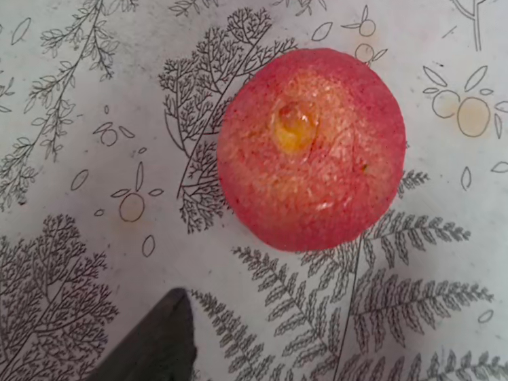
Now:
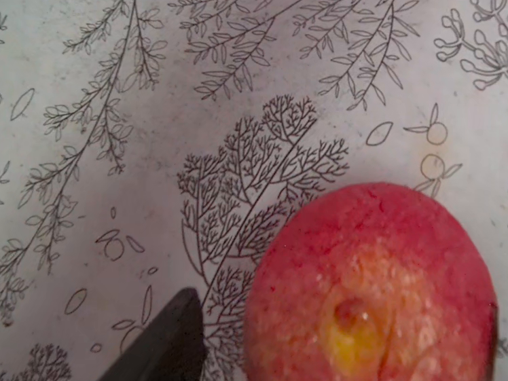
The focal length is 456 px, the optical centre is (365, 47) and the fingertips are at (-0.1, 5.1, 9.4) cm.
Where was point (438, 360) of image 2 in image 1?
[351, 136]
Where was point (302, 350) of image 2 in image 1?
[257, 140]
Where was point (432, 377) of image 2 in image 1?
[348, 147]
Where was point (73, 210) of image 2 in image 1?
[72, 110]
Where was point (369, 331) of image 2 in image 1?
[303, 124]
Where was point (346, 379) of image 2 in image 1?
[288, 155]
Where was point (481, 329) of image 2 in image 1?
[384, 124]
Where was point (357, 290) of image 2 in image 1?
[294, 96]
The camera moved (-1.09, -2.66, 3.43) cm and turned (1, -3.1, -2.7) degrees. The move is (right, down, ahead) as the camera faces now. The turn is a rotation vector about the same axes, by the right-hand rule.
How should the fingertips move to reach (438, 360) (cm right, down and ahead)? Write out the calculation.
Same point in image 1: (351, 136)
Lens distortion: small
Corrected for the turn = (351, 136) rotated by (-1, 3.1, 2.7) degrees = (371, 144)
Disparity in y = 144 − 360 = -216 px
Pixels from centre = 144 − 47 = 97 px
Depth = (focal length × move down − pixels from centre × move ahead) ÷ disparity = (456 × (-2.66) − 97 × 3.43) ÷ (-216) = (-1212.96 − 332.71) ÷ (-216) = -1545.67 ÷ (-216) = 7.2 cm
Right of the camera ≈ 1.2 cm
Down from the camera ≈ 4.6 cm
From the fingertips = (right, down, depth) − fingertips = (1.2, 4.6, 7.2) − (-0.1, 5.1, 9.4) = (1.3, -0.5, -2.2) cm
Between the fingers? maybe
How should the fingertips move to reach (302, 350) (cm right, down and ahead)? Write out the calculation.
Same point in image 1: (257, 140)
Lens distortion: small
Corrected for the turn = (257, 140) rotated by (-1, 3.1, 2.7) degrees = (278, 143)
Disparity in y = 143 − 350 = -207 px
Pixels from centre = 143 − 47 = 96 px
Depth = (focal length × move down − pixels from centre × move ahead) ÷ disparity = (456 × (-2.66) − 96 × 3.43) ÷ (-207) = (-1212.96 − 329.28) ÷ (-207) = -1542.24 ÷ (-207) = 7.5 cm
Right of the camera ≈ -1.0 cm
Down from the camera ≈ 4.6 cm
From the fingertips = (right, down, depth) − fingertips = (-1.0, 4.6, 7.5) − (-0.1, 5.1, 9.4) = (-0.9, -0.5, -1.9) cm
Between the fingers? maybe
